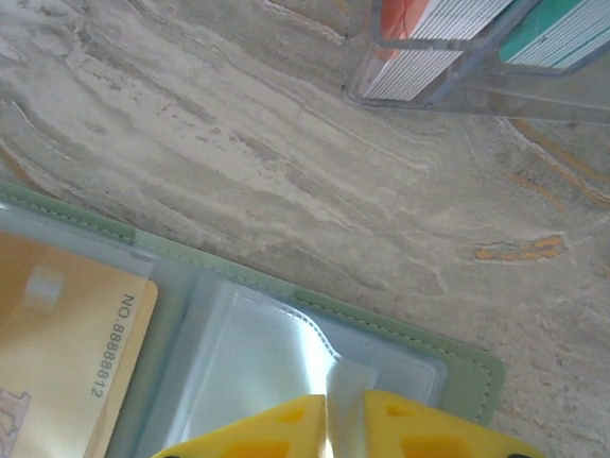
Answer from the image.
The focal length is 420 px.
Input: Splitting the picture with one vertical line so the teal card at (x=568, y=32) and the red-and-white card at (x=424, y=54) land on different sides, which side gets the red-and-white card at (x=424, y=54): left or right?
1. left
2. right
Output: 1. left
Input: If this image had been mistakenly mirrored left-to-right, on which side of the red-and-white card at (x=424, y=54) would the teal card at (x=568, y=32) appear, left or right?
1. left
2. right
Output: 1. left
